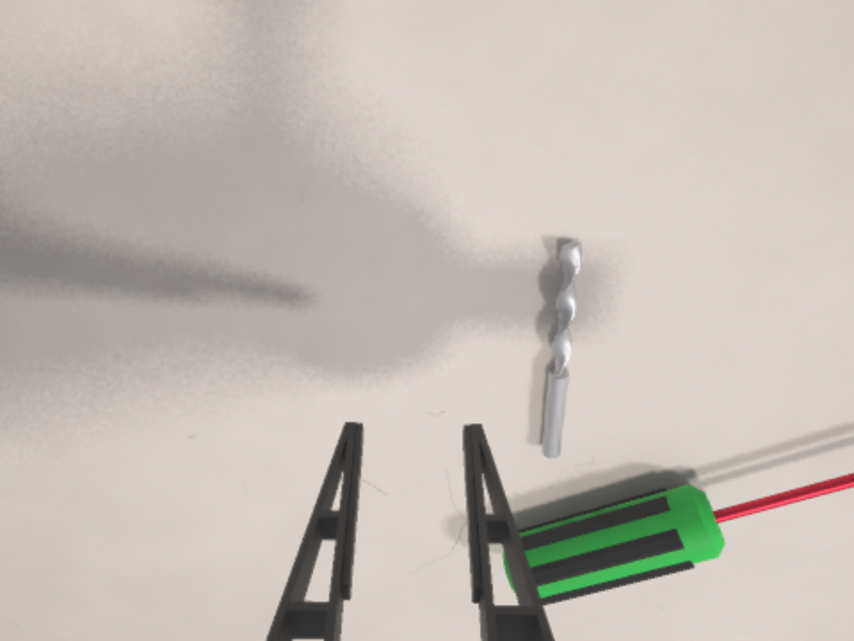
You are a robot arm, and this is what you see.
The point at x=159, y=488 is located 112 mm from the end effector's fingertips.
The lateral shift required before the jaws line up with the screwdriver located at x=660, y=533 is 69 mm to the right.
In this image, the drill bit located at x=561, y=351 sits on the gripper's right.
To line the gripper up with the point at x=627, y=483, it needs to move 64 mm to the right.
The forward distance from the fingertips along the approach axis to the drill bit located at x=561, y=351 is 32 mm.
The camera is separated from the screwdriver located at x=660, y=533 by 198 mm.
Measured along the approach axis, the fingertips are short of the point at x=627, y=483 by 33 mm.
